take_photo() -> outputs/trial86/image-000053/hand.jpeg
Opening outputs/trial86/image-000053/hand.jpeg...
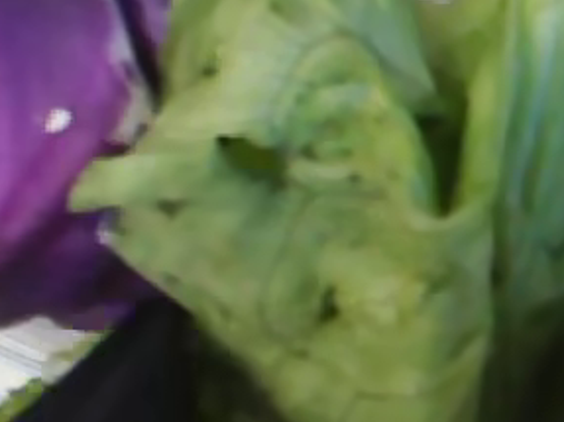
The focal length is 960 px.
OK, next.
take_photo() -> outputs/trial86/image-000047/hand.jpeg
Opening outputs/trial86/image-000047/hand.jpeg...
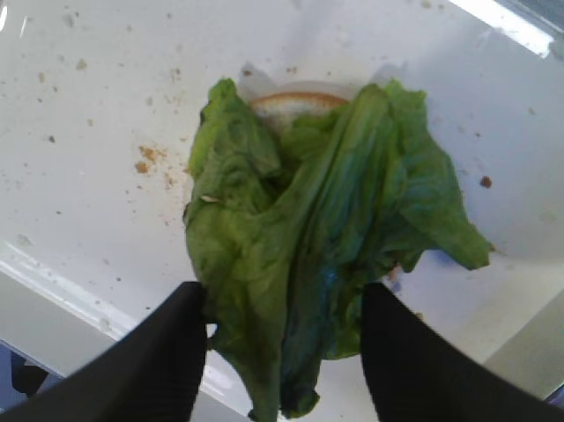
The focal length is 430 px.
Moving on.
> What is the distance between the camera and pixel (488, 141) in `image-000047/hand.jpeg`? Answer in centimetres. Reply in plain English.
From where the picture was taken, pixel (488, 141) in `image-000047/hand.jpeg` is about 14.9 centimeters away.
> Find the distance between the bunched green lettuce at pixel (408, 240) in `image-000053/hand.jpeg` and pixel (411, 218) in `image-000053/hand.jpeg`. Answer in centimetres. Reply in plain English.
distance from the bunched green lettuce at pixel (408, 240) in `image-000053/hand.jpeg` to pixel (411, 218) in `image-000053/hand.jpeg` is roughly 0.2 centimeters
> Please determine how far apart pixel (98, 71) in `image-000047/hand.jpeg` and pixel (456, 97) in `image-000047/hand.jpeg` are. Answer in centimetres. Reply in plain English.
Taking depth into account, pixel (98, 71) in `image-000047/hand.jpeg` and pixel (456, 97) in `image-000047/hand.jpeg` are 13.1 centimeters apart.
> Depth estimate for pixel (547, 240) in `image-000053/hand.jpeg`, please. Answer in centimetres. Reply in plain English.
From where the picture was taken, pixel (547, 240) in `image-000053/hand.jpeg` is about 10.8 centimeters away.
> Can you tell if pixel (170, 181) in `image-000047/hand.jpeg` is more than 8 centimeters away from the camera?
Yes.
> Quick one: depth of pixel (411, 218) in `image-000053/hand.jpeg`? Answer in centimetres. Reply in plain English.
From the lens, pixel (411, 218) in `image-000053/hand.jpeg` is about 9.5 centimeters away.
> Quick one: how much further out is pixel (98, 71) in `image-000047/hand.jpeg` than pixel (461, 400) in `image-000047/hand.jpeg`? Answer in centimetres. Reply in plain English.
The range offset of pixel (98, 71) in `image-000047/hand.jpeg` beyond pixel (461, 400) in `image-000047/hand.jpeg` is 9.8 centimeters.
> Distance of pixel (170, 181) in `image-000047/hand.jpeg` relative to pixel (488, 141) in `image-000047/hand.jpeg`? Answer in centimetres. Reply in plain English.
The estimated distance from pixel (170, 181) in `image-000047/hand.jpeg` to pixel (488, 141) in `image-000047/hand.jpeg` is 12.0 centimeters.
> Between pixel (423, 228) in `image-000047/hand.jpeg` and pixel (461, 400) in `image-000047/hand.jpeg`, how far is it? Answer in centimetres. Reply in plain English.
The distance from pixel (461, 400) in `image-000047/hand.jpeg` to pixel (423, 228) in `image-000047/hand.jpeg` is 7.3 centimeters.
